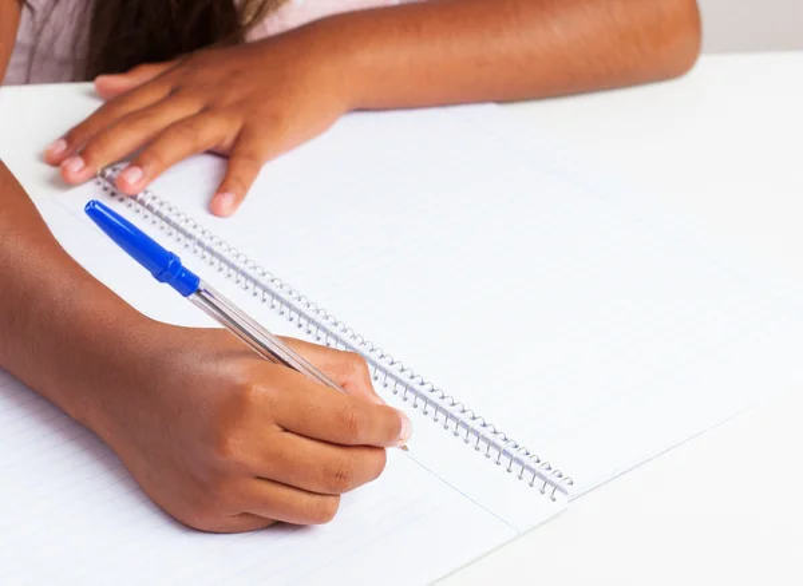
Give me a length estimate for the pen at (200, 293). about 14.2 cm
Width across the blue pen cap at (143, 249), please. about 0.9 cm
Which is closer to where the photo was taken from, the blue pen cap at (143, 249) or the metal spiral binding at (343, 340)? the blue pen cap
